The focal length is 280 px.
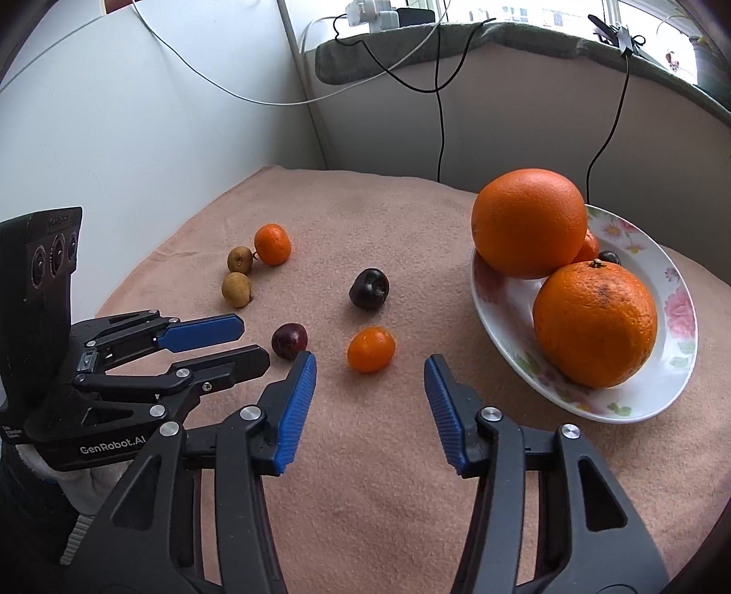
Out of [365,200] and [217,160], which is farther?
[217,160]

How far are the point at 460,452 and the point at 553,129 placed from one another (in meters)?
0.392

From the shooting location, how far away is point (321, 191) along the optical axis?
0.324 m

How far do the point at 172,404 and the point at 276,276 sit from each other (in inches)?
6.40

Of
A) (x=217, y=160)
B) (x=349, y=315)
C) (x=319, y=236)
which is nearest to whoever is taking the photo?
(x=349, y=315)

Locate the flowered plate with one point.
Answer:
[658,402]

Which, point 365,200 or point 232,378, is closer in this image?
point 232,378

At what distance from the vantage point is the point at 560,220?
116 millimetres

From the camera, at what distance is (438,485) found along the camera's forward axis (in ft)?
0.354

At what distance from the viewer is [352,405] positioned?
0.489 ft

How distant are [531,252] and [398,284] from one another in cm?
9.9

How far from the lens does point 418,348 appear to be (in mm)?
165

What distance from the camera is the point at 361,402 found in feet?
0.491

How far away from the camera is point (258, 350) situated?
0.450 feet

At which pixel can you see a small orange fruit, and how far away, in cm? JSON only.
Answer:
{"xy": [371, 350], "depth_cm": 15.1}

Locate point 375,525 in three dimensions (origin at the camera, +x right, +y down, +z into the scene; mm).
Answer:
(4, 112, 98)

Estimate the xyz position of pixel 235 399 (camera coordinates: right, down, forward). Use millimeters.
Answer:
(-86, 72, 160)

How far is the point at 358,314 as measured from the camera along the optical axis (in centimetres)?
19.2

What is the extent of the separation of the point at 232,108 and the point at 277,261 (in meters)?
0.306
